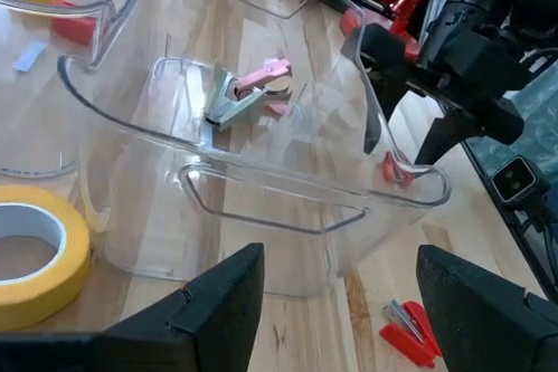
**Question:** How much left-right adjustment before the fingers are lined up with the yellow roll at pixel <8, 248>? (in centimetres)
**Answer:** left by 16.1

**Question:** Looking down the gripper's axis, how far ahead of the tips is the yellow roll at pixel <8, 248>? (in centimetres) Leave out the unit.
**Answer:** 6.3

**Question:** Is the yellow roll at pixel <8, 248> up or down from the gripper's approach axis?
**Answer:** down

